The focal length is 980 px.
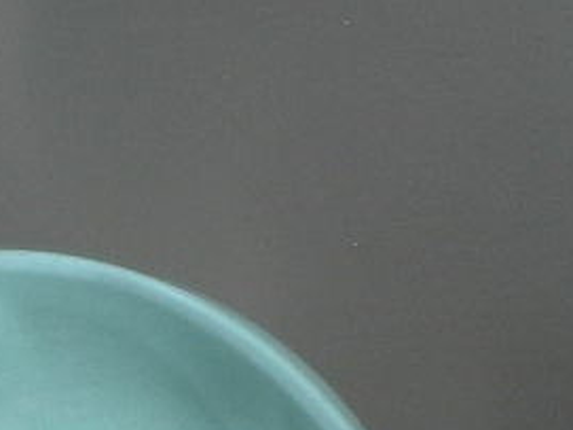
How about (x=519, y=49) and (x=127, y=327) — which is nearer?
(x=127, y=327)

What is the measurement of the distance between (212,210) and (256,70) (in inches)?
2.43

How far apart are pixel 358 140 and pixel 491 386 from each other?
11.0 cm

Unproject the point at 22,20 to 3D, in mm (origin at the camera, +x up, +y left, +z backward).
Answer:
(88, 119, -446)

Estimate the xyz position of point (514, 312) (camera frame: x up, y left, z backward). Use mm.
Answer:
(-37, -88, -374)

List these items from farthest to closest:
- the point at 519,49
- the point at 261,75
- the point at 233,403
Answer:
1. the point at 261,75
2. the point at 519,49
3. the point at 233,403

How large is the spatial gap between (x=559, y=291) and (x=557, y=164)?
0.159ft

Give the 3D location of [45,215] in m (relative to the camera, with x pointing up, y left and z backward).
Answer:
(0.001, 0.106, -0.442)

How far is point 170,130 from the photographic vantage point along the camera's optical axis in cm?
42.2

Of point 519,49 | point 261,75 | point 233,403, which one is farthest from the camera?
point 261,75

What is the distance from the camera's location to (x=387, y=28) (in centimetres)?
39.0

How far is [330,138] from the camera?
39.9 cm

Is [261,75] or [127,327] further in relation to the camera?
[261,75]

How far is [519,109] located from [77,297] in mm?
231

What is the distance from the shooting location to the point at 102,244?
0.432 metres

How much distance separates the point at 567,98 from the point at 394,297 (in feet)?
0.340

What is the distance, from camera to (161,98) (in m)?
0.423

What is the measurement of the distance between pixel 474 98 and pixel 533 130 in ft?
0.087

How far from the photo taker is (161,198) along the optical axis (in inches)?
16.67

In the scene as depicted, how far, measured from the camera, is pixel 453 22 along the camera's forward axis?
381 mm

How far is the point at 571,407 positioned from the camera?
0.367 metres

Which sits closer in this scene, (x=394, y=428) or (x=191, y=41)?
(x=394, y=428)

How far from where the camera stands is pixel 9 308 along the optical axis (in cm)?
19.2
